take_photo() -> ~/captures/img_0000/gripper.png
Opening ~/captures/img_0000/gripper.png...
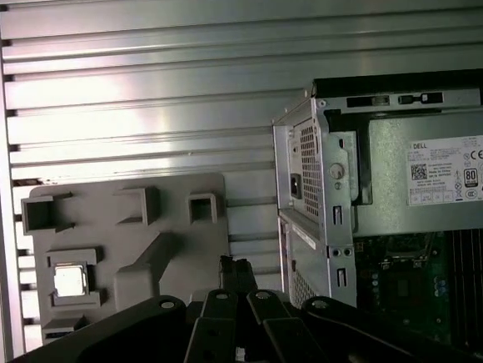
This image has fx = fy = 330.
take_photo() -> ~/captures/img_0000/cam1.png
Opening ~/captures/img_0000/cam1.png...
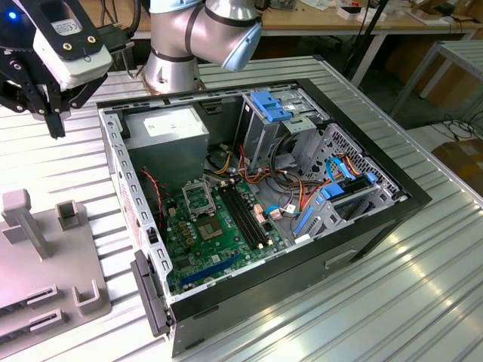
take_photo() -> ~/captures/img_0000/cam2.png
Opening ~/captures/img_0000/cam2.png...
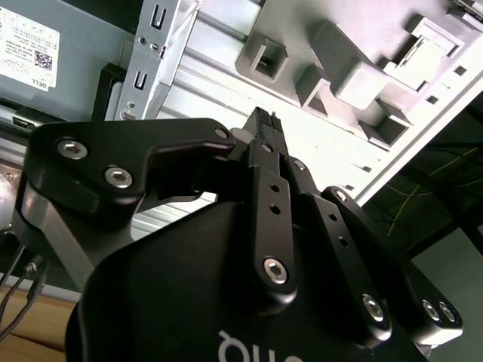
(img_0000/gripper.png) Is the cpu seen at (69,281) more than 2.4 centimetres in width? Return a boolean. True
